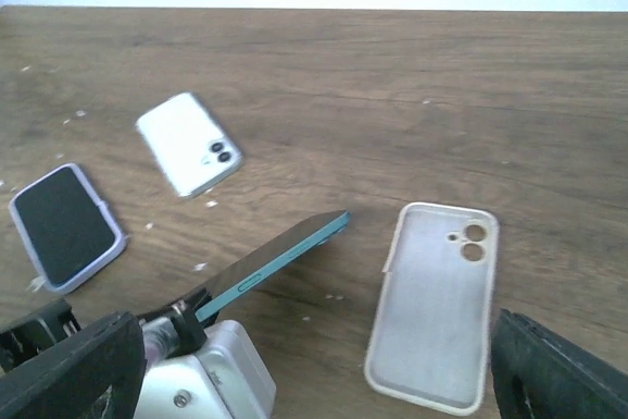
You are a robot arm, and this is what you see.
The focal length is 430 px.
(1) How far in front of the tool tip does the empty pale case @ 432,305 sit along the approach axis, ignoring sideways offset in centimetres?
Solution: 17.3
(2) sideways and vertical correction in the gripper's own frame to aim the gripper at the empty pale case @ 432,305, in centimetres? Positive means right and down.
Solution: (8.6, 14.0)
